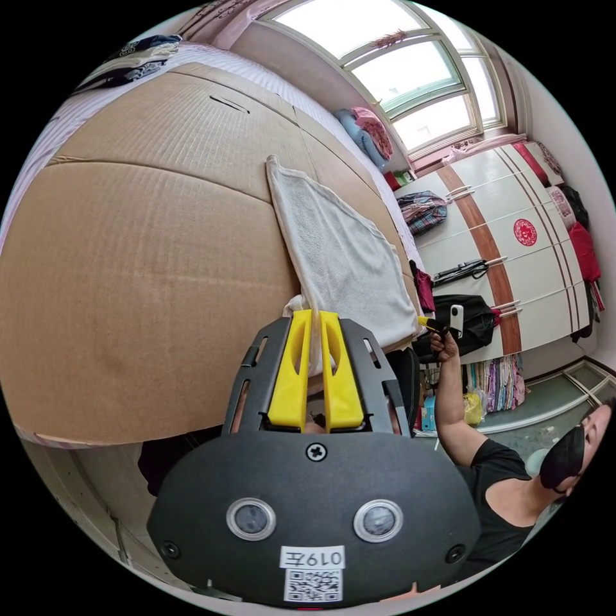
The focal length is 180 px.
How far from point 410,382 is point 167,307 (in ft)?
3.14

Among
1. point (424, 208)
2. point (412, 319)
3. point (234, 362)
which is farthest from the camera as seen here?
point (424, 208)

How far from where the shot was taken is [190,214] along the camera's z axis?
0.21 metres

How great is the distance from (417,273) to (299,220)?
136.1 cm

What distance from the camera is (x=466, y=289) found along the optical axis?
2.21 metres

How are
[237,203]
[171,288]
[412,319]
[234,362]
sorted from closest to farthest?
1. [171,288]
2. [234,362]
3. [237,203]
4. [412,319]

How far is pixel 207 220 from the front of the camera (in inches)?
8.84

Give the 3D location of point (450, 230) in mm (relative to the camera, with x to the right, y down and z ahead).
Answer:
(2337, -1390, 2328)

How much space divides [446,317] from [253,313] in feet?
9.50

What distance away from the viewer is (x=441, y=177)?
7.505 ft

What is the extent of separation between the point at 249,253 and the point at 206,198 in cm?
12.2

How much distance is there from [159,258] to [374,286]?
0.58 metres

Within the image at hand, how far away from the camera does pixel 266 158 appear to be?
34.9 centimetres

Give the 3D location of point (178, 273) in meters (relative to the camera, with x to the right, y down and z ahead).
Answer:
(-0.166, -0.049, 0.185)

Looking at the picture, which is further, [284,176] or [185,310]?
[284,176]

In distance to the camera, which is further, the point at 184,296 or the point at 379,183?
the point at 379,183

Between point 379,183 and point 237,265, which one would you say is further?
point 379,183

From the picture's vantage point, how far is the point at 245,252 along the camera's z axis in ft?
0.87

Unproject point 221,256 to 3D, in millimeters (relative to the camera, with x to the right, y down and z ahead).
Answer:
(-130, -80, 233)

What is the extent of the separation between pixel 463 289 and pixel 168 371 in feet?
10.92

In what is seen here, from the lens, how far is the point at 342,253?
0.46 meters

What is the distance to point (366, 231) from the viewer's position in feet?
2.14

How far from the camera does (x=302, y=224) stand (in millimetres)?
358
